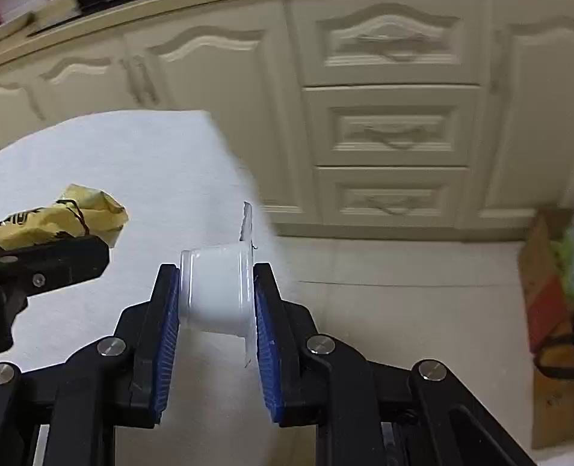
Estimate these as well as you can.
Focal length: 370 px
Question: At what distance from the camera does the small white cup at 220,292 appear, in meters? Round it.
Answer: approx. 0.13 metres

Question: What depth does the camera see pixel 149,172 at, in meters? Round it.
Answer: approx. 0.33 metres

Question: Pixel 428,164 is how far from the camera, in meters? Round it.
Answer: approx. 0.86 metres

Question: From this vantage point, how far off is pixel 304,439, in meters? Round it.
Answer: approx. 0.77 metres

